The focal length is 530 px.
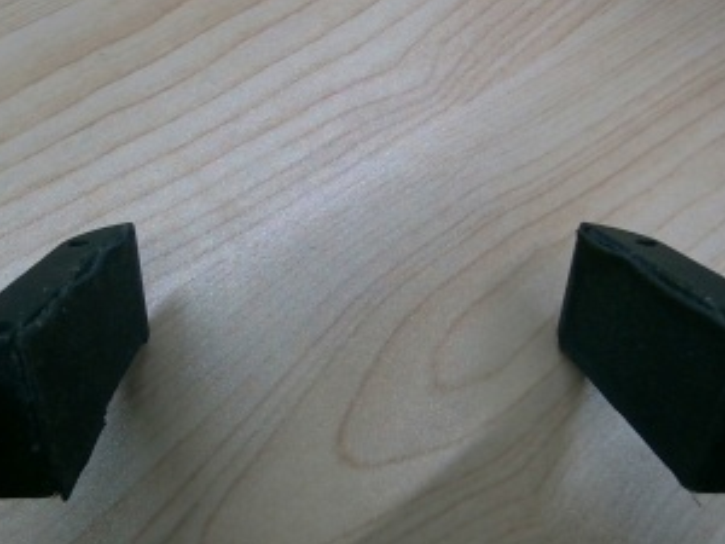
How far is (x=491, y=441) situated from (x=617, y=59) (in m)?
0.10

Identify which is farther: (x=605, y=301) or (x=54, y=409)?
(x=605, y=301)

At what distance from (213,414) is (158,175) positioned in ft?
0.18

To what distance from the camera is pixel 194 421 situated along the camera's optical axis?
0.09 meters

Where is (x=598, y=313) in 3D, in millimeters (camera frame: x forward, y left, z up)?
(86, -37, -7)

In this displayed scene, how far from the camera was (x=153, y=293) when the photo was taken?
3.97 inches

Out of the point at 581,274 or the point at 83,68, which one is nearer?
the point at 581,274

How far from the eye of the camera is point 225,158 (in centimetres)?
11.5

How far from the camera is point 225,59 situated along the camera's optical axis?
12.6 cm

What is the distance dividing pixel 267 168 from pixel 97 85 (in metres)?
0.05

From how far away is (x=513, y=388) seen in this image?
0.10m

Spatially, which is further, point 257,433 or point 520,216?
point 520,216

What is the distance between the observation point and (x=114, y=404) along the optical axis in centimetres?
9.2

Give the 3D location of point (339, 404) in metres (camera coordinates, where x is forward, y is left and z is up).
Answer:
(0.096, 0.004, -0.024)

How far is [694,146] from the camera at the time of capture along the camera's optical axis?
0.417 ft

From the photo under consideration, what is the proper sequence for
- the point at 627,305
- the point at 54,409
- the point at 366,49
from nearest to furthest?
1. the point at 54,409
2. the point at 627,305
3. the point at 366,49

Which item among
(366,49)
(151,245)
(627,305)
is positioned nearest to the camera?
(627,305)

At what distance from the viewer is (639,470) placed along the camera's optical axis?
0.317ft

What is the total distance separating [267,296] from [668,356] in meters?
0.07

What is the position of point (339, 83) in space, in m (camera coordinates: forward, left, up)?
(0.126, 0.006, 0.045)

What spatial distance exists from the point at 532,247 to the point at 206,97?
8.1 centimetres

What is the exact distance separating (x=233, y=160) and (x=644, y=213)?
0.297 ft

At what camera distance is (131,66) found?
12.3cm
